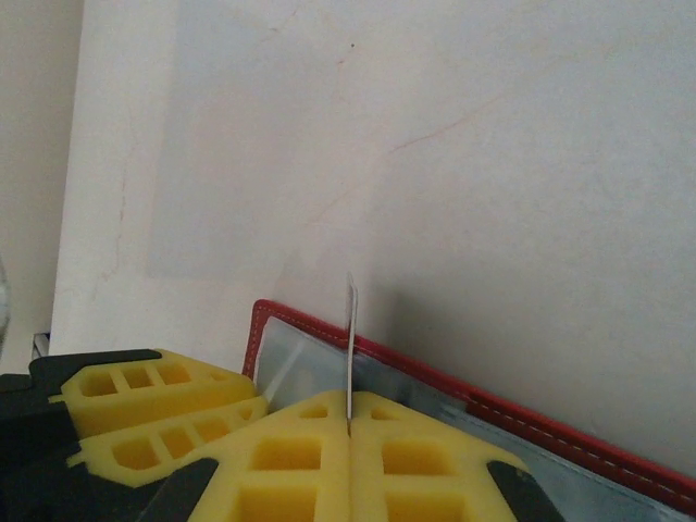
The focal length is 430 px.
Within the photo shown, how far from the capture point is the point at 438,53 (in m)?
0.124

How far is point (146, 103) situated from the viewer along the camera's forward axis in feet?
0.977

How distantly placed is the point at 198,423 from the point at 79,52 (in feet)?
1.617

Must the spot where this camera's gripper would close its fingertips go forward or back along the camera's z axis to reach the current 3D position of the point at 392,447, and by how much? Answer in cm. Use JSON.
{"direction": "back", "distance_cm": 2.3}

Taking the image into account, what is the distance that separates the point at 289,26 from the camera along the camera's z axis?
0.178 meters

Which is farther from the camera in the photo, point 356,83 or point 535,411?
point 356,83

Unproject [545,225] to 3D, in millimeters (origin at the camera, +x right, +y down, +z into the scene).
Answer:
(47, -8, 100)

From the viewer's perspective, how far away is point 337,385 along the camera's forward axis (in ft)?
0.445

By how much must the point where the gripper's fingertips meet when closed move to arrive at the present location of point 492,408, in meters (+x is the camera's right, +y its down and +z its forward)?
(0.035, 0.003, 0.011)

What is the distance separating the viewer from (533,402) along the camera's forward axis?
0.328ft

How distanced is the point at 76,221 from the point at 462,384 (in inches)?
17.38

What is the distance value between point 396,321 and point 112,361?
0.309ft

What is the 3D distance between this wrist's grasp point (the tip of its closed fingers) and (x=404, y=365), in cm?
3.5

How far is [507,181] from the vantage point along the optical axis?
10.7 centimetres

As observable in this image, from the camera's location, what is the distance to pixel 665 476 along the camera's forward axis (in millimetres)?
80

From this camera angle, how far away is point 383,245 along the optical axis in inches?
5.34

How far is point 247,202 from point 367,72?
0.267ft

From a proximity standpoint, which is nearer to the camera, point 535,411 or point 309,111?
point 535,411

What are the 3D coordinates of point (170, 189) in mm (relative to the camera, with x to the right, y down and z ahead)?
(-107, -43, 258)

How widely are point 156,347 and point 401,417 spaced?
22.5 centimetres

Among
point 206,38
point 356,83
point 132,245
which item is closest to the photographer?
point 356,83

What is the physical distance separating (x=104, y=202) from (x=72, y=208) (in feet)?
0.382

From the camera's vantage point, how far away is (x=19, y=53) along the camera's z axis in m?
0.454

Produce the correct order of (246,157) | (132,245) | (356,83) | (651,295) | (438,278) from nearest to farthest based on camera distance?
(651,295) → (438,278) → (356,83) → (246,157) → (132,245)

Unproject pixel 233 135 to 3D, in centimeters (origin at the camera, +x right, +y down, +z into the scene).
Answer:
(-5.5, -6.1, 20.7)

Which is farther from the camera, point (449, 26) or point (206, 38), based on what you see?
point (206, 38)

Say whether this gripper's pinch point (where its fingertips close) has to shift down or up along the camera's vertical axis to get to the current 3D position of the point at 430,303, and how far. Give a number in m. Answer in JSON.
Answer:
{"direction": "up", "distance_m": 0.021}
